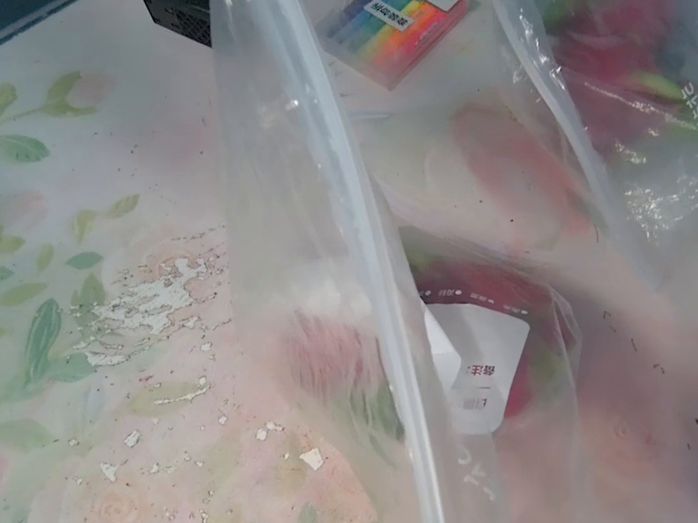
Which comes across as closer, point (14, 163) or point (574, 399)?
point (574, 399)

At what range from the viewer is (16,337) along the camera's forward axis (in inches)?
16.64

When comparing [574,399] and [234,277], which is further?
[234,277]

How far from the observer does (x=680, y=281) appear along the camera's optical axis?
371 millimetres

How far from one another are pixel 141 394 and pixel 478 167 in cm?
33.4

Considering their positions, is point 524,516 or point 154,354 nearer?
point 524,516

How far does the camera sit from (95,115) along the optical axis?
52.8cm

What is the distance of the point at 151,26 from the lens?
1.903ft

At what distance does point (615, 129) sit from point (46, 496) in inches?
18.66

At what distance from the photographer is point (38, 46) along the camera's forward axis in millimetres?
580

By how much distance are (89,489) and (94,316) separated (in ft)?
0.417

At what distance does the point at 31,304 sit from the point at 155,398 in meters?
0.134

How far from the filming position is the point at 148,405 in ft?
1.246

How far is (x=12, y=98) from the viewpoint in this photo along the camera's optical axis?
548 mm

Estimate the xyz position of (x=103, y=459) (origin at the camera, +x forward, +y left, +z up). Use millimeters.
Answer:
(365, 173, -135)

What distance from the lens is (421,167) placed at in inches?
18.06

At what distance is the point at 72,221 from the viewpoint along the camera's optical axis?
471mm

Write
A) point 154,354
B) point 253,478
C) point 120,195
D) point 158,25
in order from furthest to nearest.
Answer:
point 158,25
point 120,195
point 154,354
point 253,478

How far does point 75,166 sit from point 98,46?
141mm

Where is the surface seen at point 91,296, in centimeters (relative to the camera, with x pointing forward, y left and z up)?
(43.2, 20.3, -3.1)

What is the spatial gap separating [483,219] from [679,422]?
0.723ft

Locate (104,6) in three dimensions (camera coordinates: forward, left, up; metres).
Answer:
(0.601, 0.246, 0.241)

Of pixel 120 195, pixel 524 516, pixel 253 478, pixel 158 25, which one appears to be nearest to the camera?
pixel 524 516
